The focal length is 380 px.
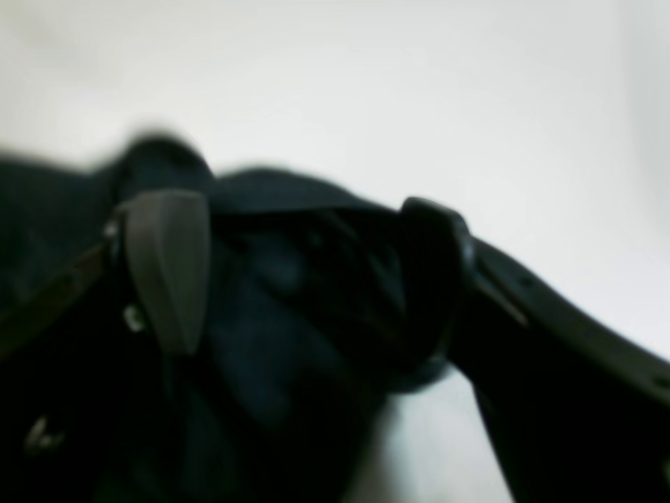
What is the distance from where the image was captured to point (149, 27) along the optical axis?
0.18m

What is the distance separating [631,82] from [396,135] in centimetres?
10.0

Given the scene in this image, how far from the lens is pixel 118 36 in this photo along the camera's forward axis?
0.18 m

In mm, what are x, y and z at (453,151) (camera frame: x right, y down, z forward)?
(47, -40, 156)

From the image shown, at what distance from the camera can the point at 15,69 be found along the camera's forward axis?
17.9 cm

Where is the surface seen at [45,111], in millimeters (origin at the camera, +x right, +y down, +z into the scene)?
(-137, -66, 169)

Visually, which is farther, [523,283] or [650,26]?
[650,26]

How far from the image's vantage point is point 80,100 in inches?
6.69

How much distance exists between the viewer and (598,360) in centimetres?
5.6

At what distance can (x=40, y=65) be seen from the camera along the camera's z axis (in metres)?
0.18

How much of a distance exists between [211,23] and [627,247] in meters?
0.20

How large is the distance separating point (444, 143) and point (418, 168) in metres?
0.02

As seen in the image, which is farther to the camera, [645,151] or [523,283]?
[645,151]

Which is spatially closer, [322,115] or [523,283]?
[523,283]

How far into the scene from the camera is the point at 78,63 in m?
0.18

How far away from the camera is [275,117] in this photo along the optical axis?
0.533ft

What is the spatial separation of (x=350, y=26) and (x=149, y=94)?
3.86 inches

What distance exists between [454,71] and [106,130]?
155 millimetres

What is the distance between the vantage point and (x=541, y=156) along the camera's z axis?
0.509ft

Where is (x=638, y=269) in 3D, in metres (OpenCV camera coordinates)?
(0.104, 0.006, 0.140)
